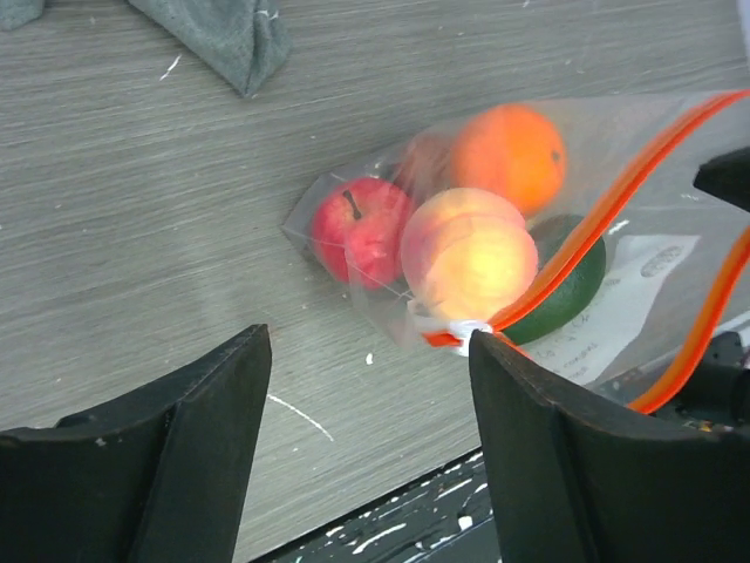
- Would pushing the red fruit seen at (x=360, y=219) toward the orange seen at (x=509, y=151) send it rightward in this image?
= yes
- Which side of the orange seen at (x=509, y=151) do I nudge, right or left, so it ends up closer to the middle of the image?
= right
